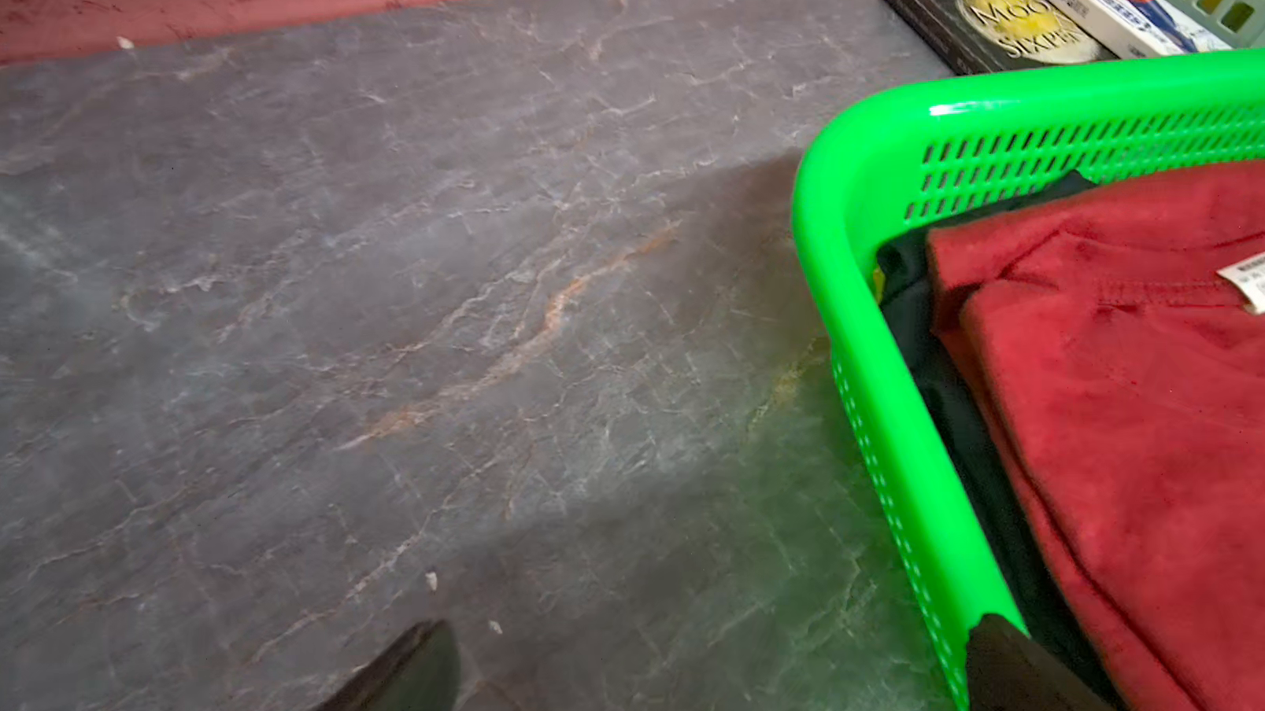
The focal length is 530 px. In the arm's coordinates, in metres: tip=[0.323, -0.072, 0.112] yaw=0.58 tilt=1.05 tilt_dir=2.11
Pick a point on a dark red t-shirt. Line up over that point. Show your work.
Dark red t-shirt: pixel (1236, 456)
Going straight down, the gripper lands at: (690, 675)
Offset right in the picture ~ 0.177 m
Offset up in the picture ~ 0.054 m
Picture right, in the arm's axes = (cos(yaw), sin(yaw)) = (cos(0.58), sin(0.58)) = (0.836, 0.548)
Picture up, in the arm's axes = (-sin(yaw), cos(yaw)) = (-0.548, 0.836)
Move = offset right * picture right + offset up * picture up = 0.177 * (0.836, 0.548) + 0.054 * (-0.548, 0.836) = (0.118, 0.142) m
Target = tip + move = (0.323, -0.072) + (0.118, 0.142) = (0.441, 0.070) m
Distance to move = sqrt(0.118**2 + 0.142**2) = 0.185 m
Already lined up (within 0.02 m)? 0.185 >= 0.02, so no
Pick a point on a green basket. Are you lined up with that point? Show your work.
Green basket: pixel (937, 148)
Going straight down, the gripper lands at: (690, 675)
Offset right in the picture ~ 0.089 m
Offset up in the picture ~ 0.157 m
Picture right, in the arm's axes = (cos(yaw), sin(yaw)) = (cos(0.58), sin(0.58)) = (0.836, 0.548)
Picture up, in the arm's axes = (-sin(yaw), cos(yaw)) = (-0.548, 0.836)
Move = offset right * picture right + offset up * picture up = 0.089 * (0.836, 0.548) + 0.157 * (-0.548, 0.836) = (-0.012, 0.180) m
Target = tip + move = (0.323, -0.072) + (-0.012, 0.180) = (0.311, 0.108) m
Distance to move = sqrt((-0.012)**2 + 0.180**2) = 0.180 m
Lined up (within 0.02 m)? 0.180 >= 0.02, so no
